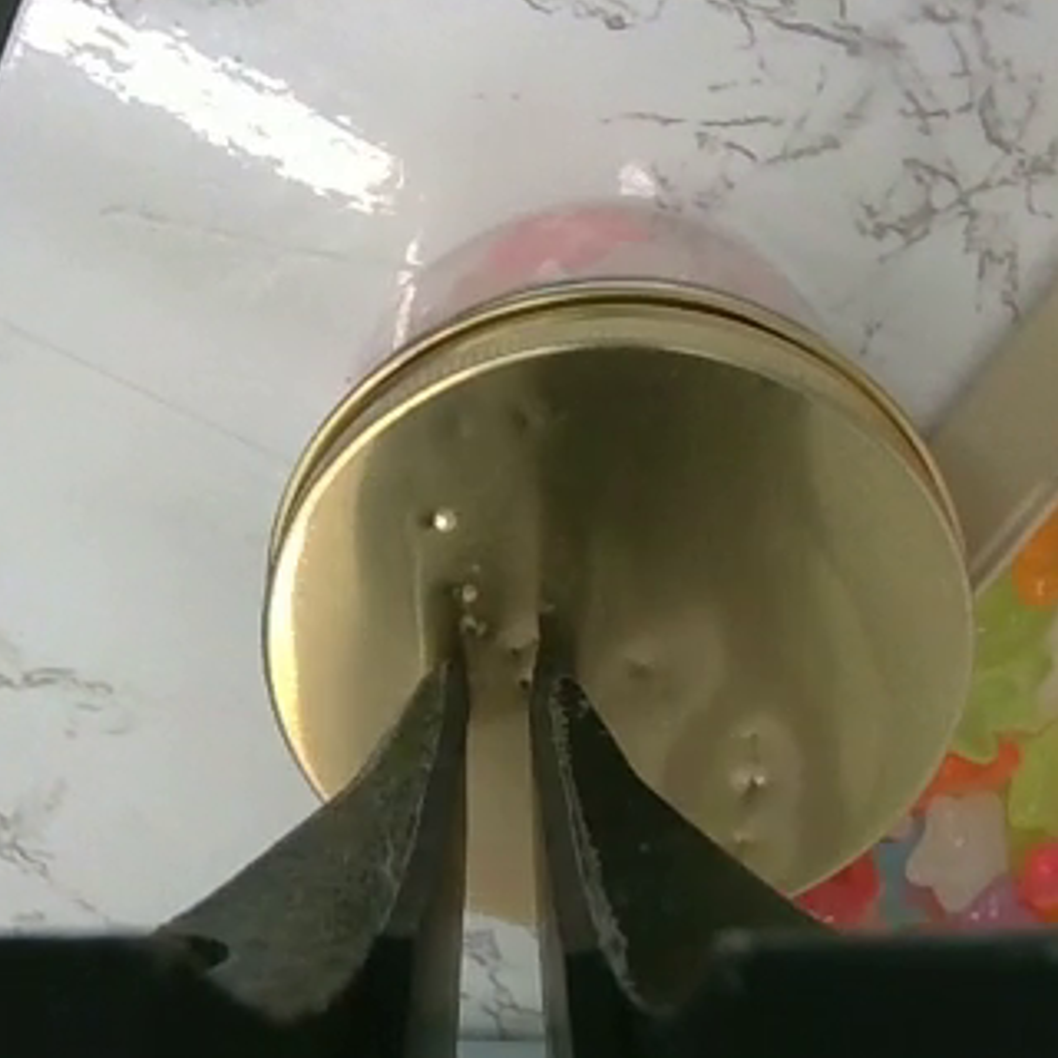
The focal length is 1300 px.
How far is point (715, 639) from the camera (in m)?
0.145
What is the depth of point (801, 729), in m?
0.149
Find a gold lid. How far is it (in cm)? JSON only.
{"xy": [649, 461], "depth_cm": 13.6}
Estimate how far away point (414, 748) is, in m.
0.119
